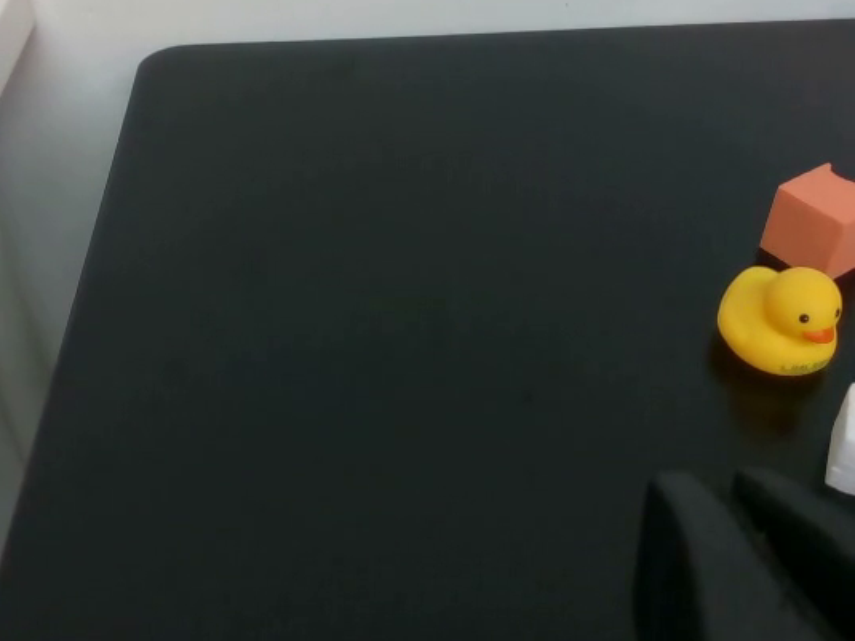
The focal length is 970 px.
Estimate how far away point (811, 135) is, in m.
0.567
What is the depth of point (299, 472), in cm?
38.4
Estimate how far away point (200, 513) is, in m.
0.369
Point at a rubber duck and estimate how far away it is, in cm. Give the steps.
Pixel: (780, 322)
Endpoints: (779, 274), (779, 373)
Apparent span = 373 - 274 = 99 px
True span ≈ 4.2 cm
Depth = focal length × true span / apparent span = 970 × 4.2 / 99 = 41.2 cm
